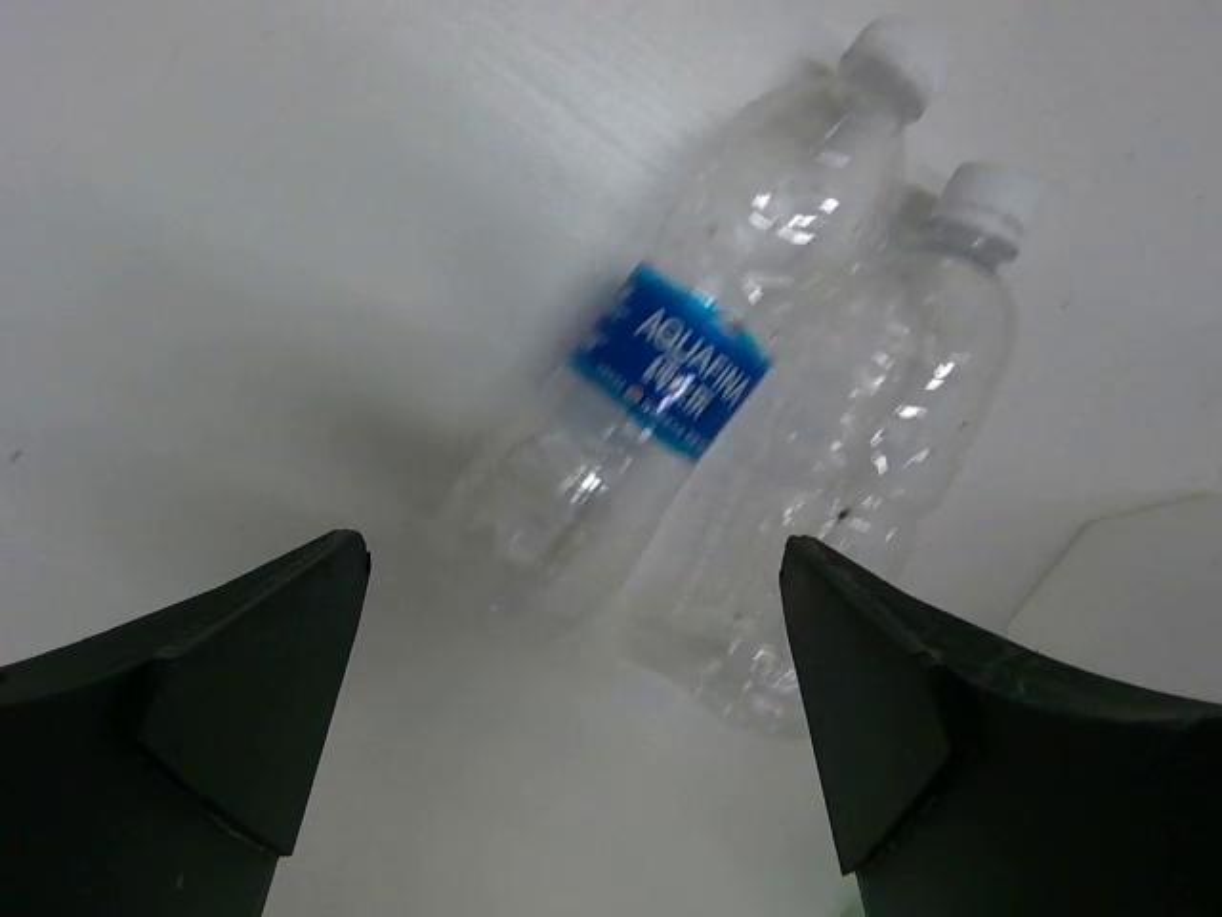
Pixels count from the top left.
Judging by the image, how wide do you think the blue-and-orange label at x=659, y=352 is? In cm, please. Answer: The span of the blue-and-orange label at x=659, y=352 from edge to edge is 5.0 centimetres.
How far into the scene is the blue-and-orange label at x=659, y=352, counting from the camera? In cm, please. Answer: The blue-and-orange label at x=659, y=352 has a depth from the camera of 22.6 centimetres.
